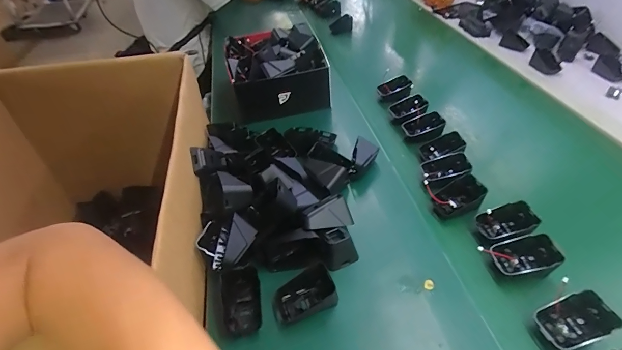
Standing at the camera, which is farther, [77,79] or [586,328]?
[77,79]

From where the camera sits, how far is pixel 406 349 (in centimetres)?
36.6

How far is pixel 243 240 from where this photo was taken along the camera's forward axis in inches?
16.31

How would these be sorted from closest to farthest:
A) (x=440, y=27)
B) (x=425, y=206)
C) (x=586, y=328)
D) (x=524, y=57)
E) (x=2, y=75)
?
(x=586, y=328) < (x=425, y=206) < (x=2, y=75) < (x=524, y=57) < (x=440, y=27)

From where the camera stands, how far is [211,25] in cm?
119.9

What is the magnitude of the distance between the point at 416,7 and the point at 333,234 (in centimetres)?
119.8

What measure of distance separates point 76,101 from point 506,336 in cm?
77.8

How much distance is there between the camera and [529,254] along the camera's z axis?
0.43 meters

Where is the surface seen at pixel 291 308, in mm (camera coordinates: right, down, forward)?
(-22, 152, 405)

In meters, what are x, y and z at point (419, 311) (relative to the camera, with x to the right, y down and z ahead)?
(0.121, 0.151, 0.393)

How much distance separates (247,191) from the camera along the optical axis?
452 millimetres

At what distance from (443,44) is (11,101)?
114.2 cm

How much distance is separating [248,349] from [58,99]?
23.63 inches

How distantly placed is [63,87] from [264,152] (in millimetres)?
386

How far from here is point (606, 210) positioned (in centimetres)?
69.0

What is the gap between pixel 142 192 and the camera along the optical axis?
0.81m

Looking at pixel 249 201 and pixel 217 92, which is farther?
pixel 217 92

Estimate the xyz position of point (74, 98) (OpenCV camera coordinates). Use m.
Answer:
(-0.440, -0.143, 0.659)

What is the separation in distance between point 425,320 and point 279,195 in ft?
0.71

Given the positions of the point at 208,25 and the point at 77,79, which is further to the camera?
the point at 208,25

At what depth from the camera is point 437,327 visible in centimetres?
37.8

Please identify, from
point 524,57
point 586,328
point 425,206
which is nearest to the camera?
point 586,328

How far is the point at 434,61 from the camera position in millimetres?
1212
